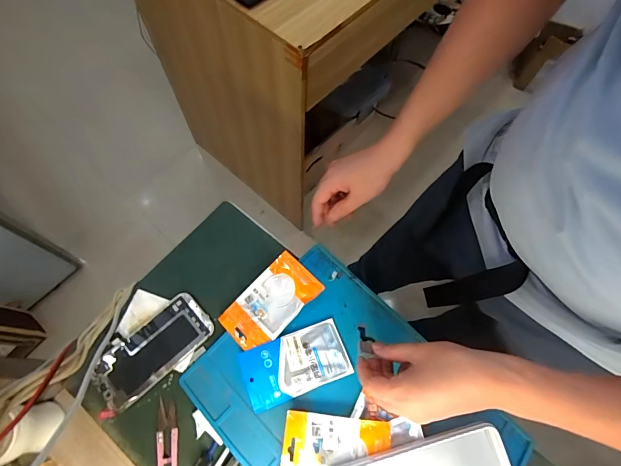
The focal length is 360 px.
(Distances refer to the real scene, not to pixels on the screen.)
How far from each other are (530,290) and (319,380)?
25.7cm

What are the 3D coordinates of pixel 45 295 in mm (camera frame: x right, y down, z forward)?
(-871, 206, 1181)

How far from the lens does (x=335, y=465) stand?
38.7 centimetres

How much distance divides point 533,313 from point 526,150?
197 mm

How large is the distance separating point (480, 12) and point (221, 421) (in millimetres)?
515

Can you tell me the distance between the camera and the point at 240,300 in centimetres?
46.2

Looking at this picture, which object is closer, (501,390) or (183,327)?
(501,390)

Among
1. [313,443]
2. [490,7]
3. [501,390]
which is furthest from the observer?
[313,443]

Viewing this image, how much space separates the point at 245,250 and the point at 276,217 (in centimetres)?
86.0

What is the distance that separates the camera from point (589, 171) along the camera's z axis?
0.857ft

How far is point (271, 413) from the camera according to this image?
409 millimetres

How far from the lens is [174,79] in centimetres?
105.1

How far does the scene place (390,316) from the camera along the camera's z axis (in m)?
0.47

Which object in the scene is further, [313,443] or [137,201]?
[137,201]

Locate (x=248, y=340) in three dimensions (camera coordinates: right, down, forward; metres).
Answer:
(-0.076, 0.132, 0.442)

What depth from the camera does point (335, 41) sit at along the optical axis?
2.212ft

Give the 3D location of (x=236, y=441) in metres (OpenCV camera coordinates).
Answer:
(-0.082, 0.232, 0.400)

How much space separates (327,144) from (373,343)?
3.147ft

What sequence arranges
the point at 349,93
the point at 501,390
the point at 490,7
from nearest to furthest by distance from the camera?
the point at 501,390 → the point at 490,7 → the point at 349,93

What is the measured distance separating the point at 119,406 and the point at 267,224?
0.96 meters

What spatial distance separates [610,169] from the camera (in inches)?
9.78

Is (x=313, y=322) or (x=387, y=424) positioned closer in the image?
(x=387, y=424)

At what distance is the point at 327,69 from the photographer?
2.364ft
